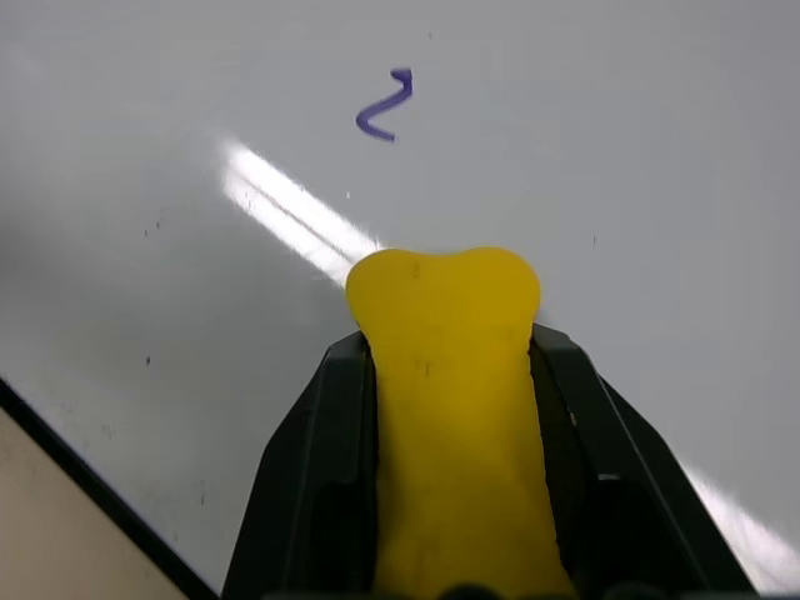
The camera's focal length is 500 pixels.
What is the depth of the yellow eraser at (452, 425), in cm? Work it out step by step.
Real size ≈ 2.6 cm
Endpoints: (379, 433), (538, 416)
Size in pixels = √((538 - 379)² + (433 - 416)²) = 160 px
Depth = focal length · real size / size in pixels = 500 · 2.6 / 160 = 8.1 cm
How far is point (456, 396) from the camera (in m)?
0.080
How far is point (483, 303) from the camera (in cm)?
8.9
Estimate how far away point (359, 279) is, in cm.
9.2
